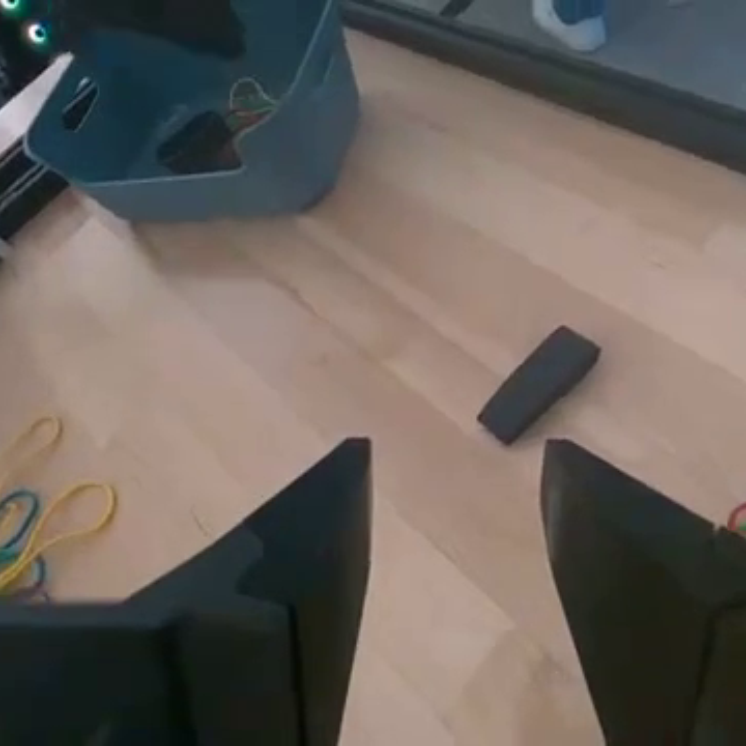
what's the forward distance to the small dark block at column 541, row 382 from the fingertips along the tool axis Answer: About 183 mm
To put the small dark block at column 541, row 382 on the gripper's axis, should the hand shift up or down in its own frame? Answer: Down
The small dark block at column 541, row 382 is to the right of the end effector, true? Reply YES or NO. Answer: YES
